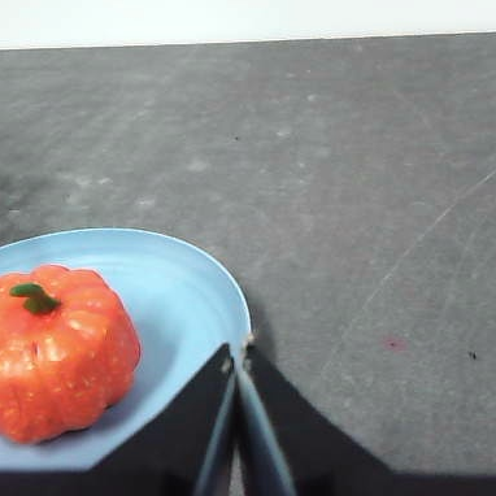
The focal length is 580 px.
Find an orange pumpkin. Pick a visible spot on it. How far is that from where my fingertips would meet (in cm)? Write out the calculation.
Where the fingertips would meet: at (237, 358), depth ≈ 13.4 cm
Orange pumpkin: at (40, 349), depth ≈ 23.2 cm
Ahead = object depth − fingertip depth = 23.2 − 13.4 = 9.8 cm
Right of the fingertips ≈ -7.8 cm
Down from the fingertips ≈ 1.6 cm
Distance = √(ahead² + right² + down²) = √(9.8² + (-7.8)² + 1.6²) = 12.6 cm
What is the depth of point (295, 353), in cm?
29.3
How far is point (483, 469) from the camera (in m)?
0.234
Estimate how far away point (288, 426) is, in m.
0.090
